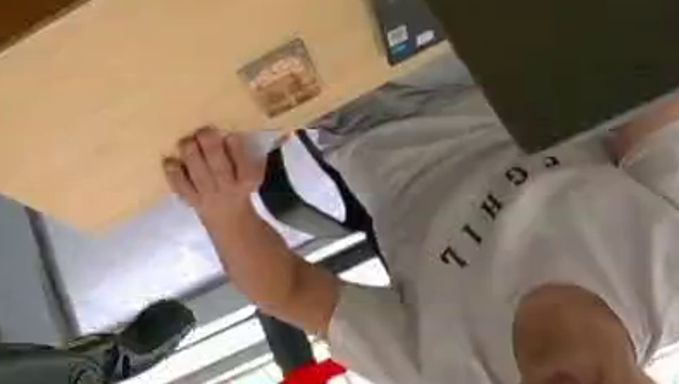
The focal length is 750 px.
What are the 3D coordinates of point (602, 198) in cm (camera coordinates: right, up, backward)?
(30.2, -1.0, -90.4)

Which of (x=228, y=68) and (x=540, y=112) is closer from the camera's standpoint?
(x=540, y=112)

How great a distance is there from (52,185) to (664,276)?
0.670m

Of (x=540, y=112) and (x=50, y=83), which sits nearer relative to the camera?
(x=540, y=112)

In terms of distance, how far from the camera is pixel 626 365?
80.8cm

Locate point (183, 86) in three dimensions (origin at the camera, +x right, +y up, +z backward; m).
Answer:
(-0.125, 0.083, -0.589)

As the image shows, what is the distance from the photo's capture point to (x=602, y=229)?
89.5 centimetres

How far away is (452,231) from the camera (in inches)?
38.09

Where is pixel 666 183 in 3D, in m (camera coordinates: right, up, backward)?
(0.366, 0.008, -0.888)

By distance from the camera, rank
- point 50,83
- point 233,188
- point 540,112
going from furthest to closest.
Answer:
1. point 233,188
2. point 50,83
3. point 540,112

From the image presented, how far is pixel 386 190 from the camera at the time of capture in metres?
1.074

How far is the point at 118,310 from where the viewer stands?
3.357 m

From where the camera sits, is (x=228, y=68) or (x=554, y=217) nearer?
(x=228, y=68)

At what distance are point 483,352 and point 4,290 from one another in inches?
36.55

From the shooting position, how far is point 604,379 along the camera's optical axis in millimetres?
792

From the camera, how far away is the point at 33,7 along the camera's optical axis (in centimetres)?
26.1

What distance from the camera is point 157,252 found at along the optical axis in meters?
2.961

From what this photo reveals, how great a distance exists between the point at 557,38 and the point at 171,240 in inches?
107.24

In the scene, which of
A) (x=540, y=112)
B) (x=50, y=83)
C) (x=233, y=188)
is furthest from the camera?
(x=233, y=188)

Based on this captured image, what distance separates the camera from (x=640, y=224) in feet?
2.903

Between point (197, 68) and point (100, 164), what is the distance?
0.452 ft

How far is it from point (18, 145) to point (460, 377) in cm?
60.0

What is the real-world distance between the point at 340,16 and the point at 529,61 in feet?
0.986
